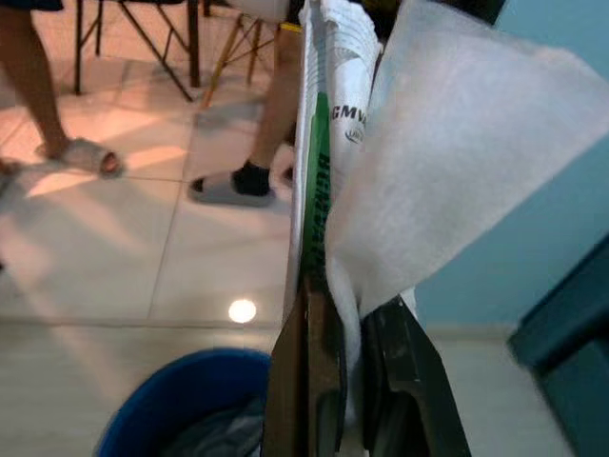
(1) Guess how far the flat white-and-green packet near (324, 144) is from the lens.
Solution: Around 11.6 centimeters
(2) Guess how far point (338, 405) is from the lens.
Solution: Around 6.4 centimeters
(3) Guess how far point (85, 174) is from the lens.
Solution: Around 112.8 centimeters
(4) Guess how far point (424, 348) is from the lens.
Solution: Around 7.2 centimeters
